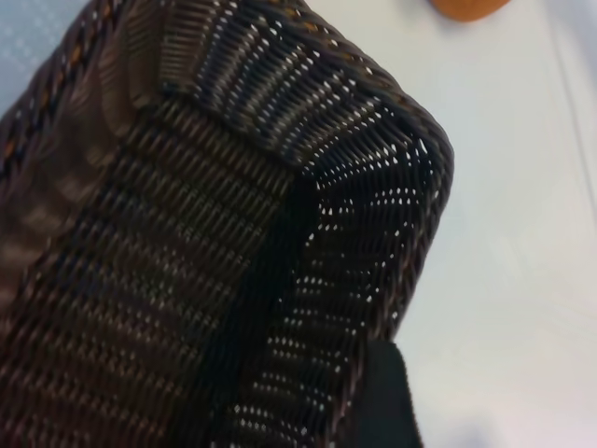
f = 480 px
The actual distance between point 107,345 and point 39,303 is close to 3.2 centimetres.
The direct distance between point 62,291 and point 100,278 works out to 1.5 centimetres.
Measured in 3D, the distance from point 568,141 to point 417,126 is 22.2 centimetres.
Point 62,291 lies at roughly 20.0 centimetres from the camera.
The distance between the lens and point 39,303 is 19.6 centimetres.
